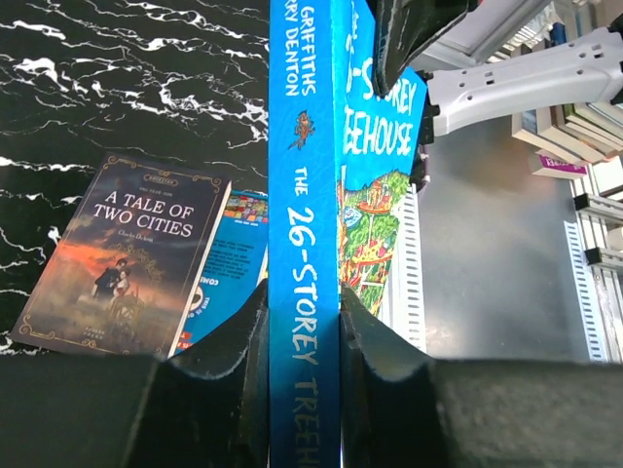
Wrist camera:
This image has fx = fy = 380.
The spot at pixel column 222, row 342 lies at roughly 83 millimetres from the camera.
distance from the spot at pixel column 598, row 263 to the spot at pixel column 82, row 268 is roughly 814 millimetres
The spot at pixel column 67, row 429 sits 30 millimetres from the camera.
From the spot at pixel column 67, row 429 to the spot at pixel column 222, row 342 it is 54 millimetres.
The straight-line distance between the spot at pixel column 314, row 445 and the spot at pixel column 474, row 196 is 616 millimetres.
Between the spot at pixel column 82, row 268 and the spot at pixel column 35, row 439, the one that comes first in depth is the spot at pixel column 35, row 439.
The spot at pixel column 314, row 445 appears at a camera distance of 102 millimetres.
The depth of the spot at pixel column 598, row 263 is 688 millimetres.
